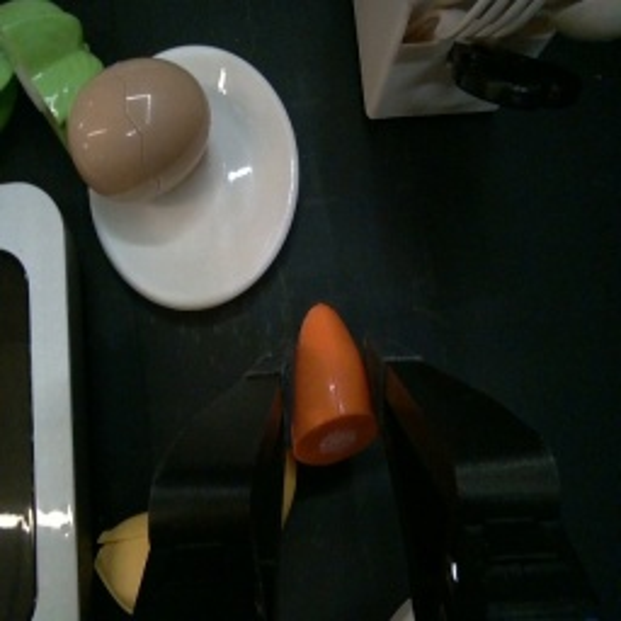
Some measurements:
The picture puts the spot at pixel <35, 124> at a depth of 7.8 in.
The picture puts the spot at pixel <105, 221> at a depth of 7.2 in.
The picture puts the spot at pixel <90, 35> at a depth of 8.2 in.
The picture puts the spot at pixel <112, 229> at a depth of 7.2 in.
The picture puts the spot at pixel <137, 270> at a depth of 7.2 in.
